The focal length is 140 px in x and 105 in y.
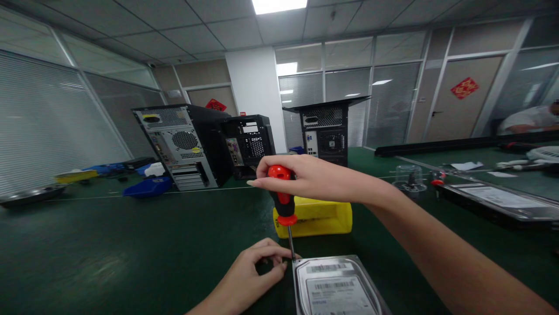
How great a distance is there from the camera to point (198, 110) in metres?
0.552

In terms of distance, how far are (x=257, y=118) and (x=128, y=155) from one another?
11.685ft

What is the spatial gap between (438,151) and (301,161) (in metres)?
1.082

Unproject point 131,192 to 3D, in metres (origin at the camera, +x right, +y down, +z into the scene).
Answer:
(-0.626, 0.195, 0.563)

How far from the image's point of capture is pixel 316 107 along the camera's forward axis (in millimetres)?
489

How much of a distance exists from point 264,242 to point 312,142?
0.442 m

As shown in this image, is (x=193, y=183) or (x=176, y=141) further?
(x=193, y=183)

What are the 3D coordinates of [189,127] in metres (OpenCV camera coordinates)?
(-0.326, -0.138, 0.477)

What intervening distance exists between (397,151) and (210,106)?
11.844 feet

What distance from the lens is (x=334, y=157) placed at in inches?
21.83

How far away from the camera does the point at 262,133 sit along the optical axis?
1.767 ft

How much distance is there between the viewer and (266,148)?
57.9cm

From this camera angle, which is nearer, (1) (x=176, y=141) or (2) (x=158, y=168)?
(1) (x=176, y=141)

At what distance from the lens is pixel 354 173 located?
0.124 meters

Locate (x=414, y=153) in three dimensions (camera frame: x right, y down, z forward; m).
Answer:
(0.773, -0.027, 0.799)

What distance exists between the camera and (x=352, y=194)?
11.4 cm

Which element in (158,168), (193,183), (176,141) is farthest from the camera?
(158,168)

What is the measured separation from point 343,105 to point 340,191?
0.469m

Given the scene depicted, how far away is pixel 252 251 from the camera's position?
208 mm

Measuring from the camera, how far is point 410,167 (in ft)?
1.282

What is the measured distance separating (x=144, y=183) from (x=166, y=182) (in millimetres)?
148

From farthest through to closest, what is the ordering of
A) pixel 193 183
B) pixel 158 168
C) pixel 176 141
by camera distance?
1. pixel 158 168
2. pixel 193 183
3. pixel 176 141
